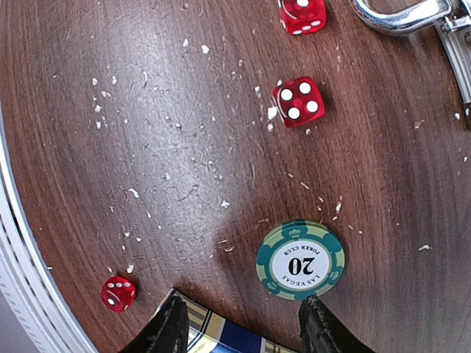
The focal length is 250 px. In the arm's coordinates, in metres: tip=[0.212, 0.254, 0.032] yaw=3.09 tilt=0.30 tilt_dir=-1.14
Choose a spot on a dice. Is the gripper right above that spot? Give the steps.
Dice: at (303, 16)
Where the gripper would land: (249, 278)
Gap right in the picture: about 0.023 m
Gap up in the picture: about 0.113 m
Picture right, in the arm's axes = (cos(yaw), sin(yaw)) = (cos(3.09), sin(3.09)) = (-0.999, 0.052)
Picture up, in the arm's axes = (-sin(yaw), cos(yaw)) = (-0.052, -0.999)
Move = gap right * picture right + gap up * picture up = 0.023 * (-0.999, 0.052) + 0.113 * (-0.052, -0.999) = (-0.029, -0.112) m
Target = tip + move = (0.212, 0.254) + (-0.029, -0.112) = (0.183, 0.142) m
Length of the move = sqrt((-0.029)^2 + (-0.112)^2) = 0.116 m
Lined up (within 0.02 m)? 0.116 >= 0.02, so no
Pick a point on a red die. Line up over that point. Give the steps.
Red die: at (298, 98)
Where the gripper would land: (249, 278)
Gap right in the picture: about 0.020 m
Gap up in the picture: about 0.081 m
Picture right, in the arm's axes = (cos(yaw), sin(yaw)) = (cos(3.09), sin(3.09)) = (-0.999, 0.052)
Picture up, in the arm's axes = (-sin(yaw), cos(yaw)) = (-0.052, -0.999)
Move = gap right * picture right + gap up * picture up = 0.020 * (-0.999, 0.052) + 0.081 * (-0.052, -0.999) = (-0.024, -0.080) m
Target = tip + move = (0.212, 0.254) + (-0.024, -0.080) = (0.188, 0.174) m
Length of the move = sqrt((-0.024)^2 + (-0.080)^2) = 0.084 m
Already lined up (within 0.02 m)? 0.084 >= 0.02, so no
